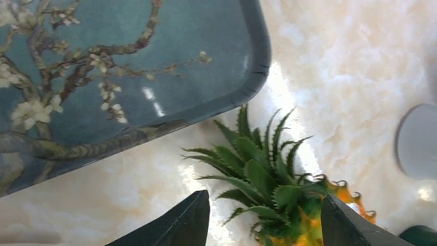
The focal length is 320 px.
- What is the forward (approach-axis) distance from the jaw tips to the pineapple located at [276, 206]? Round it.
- Roughly 5 cm.
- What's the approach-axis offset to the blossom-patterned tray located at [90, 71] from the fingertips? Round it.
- Looks like 12 cm.
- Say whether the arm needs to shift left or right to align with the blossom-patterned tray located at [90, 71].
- Pretty sure it's left.
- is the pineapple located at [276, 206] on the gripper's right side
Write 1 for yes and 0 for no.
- 1
